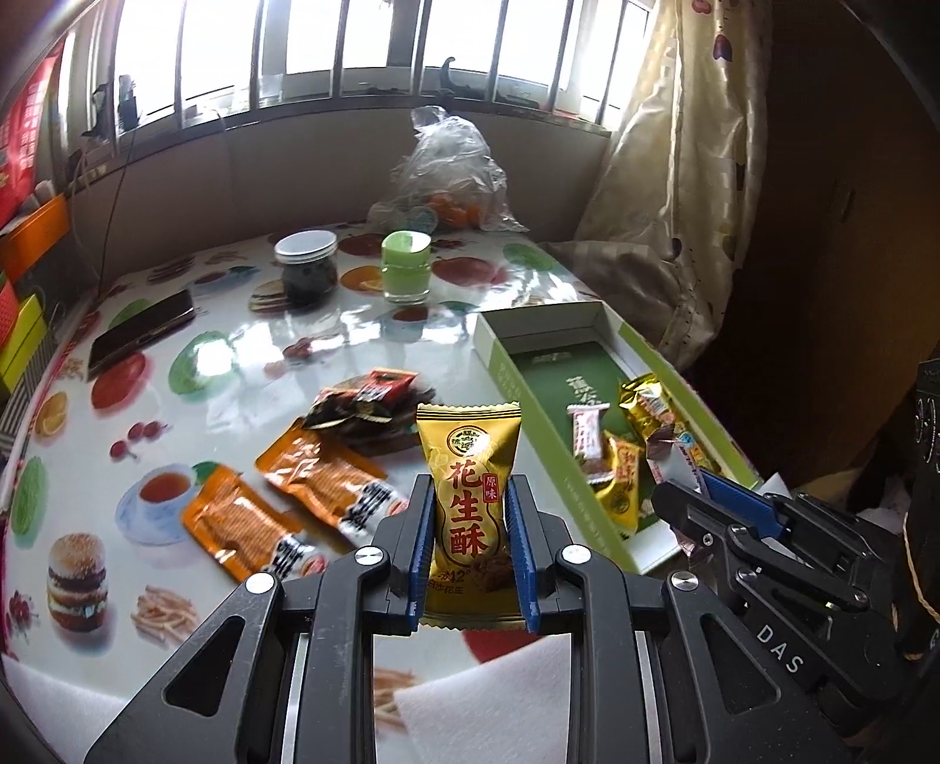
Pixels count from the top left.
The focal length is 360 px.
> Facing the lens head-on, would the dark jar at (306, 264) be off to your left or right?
Right.
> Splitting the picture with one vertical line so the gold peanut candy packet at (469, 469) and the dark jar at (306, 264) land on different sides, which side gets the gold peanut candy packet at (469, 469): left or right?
Right.
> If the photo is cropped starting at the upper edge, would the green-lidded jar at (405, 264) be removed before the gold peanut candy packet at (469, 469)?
Yes.
